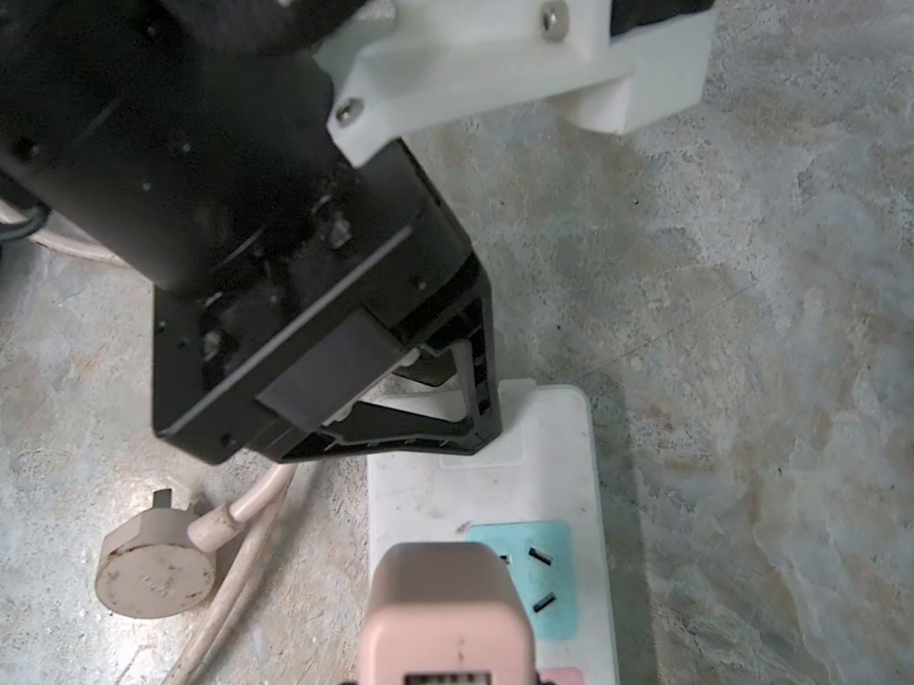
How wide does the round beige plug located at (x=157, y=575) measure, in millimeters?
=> 36 mm
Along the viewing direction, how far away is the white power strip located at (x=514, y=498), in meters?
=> 0.187 m
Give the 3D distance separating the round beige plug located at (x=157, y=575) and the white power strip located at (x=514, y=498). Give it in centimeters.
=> 12.1 cm
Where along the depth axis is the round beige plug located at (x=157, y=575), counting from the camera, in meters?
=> 0.187 m
